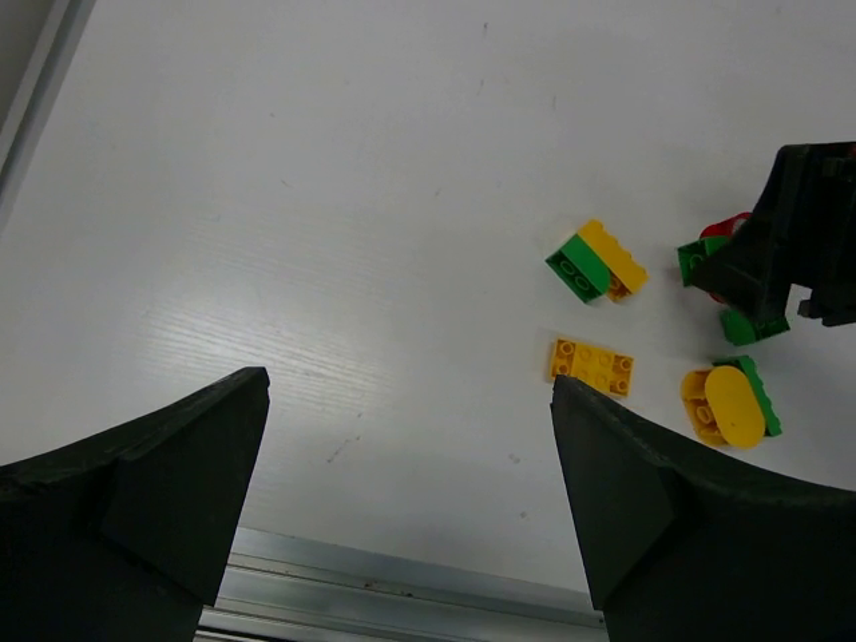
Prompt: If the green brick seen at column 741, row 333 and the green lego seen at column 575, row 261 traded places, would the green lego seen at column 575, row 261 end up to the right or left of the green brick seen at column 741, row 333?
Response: Right.

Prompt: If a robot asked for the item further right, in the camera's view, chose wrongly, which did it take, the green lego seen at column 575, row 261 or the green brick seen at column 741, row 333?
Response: The green lego.

